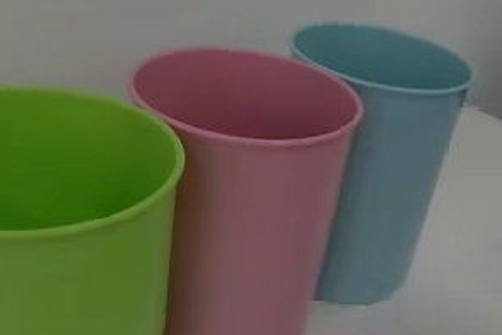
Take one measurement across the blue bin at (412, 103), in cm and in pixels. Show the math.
True size ≈ 24.8 cm
Edge pixels: (378, 27), (403, 279)
Apparent size = √((403 - 378)² + (279 - 27)²) = 253 px
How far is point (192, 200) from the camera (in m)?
0.434
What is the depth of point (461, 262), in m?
0.738
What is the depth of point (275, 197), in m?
0.433
